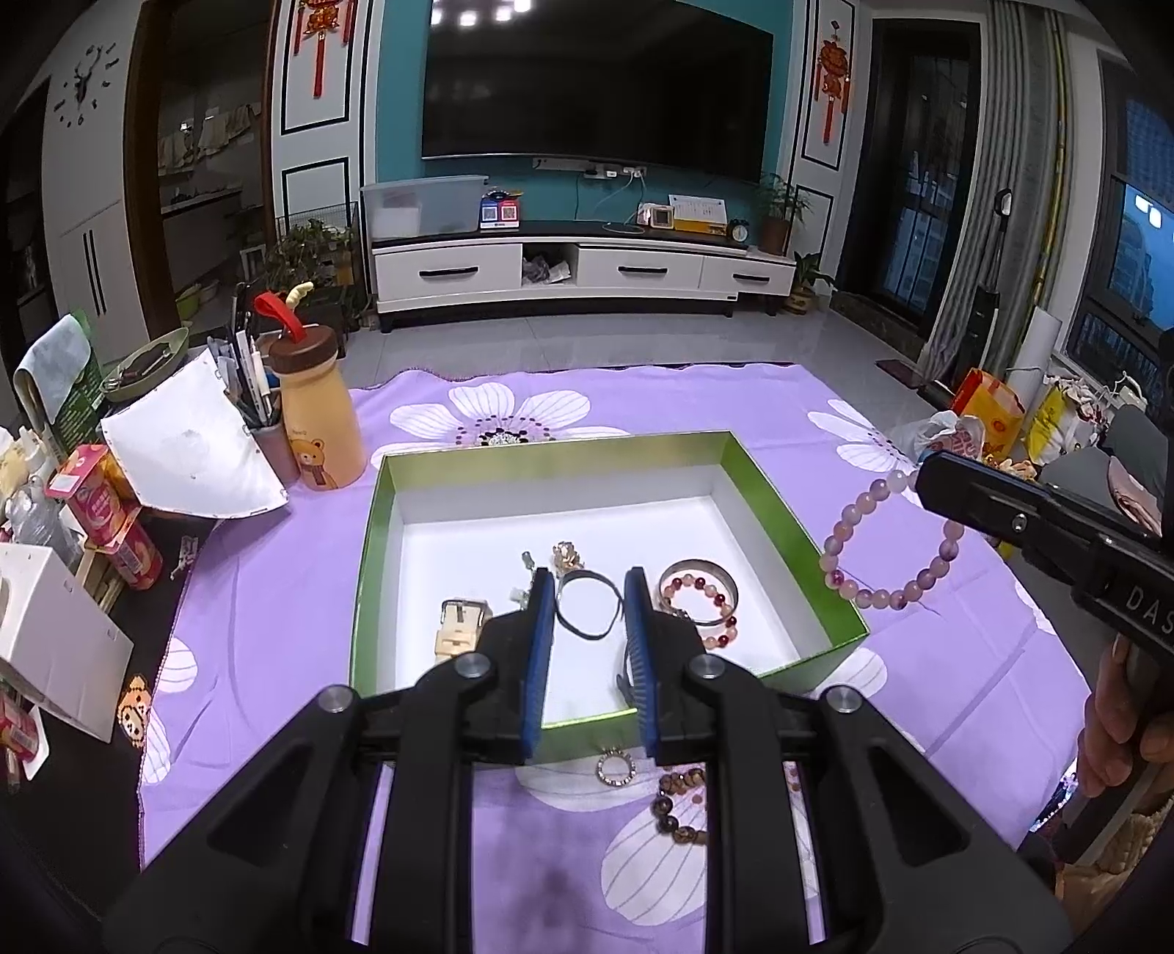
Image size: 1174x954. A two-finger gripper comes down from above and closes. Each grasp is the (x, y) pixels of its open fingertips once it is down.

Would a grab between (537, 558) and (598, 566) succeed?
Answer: Yes

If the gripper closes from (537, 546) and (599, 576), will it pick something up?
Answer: Yes

